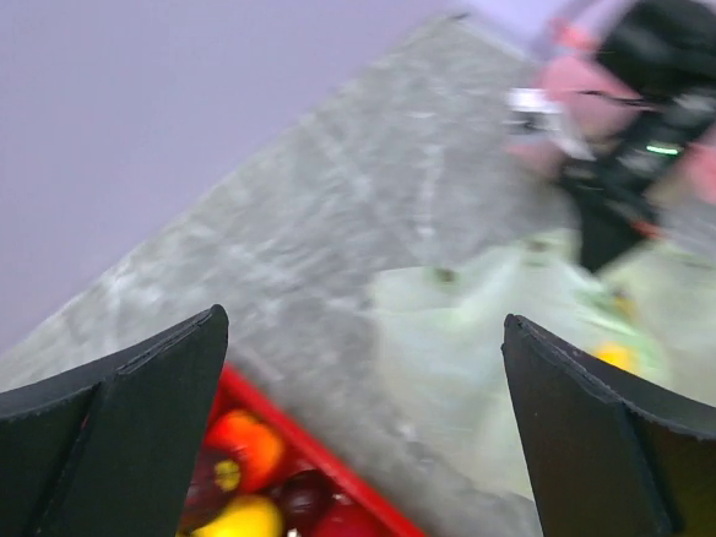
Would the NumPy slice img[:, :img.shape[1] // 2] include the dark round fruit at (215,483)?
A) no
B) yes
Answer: B)
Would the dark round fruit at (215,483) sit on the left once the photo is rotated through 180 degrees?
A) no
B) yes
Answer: A)
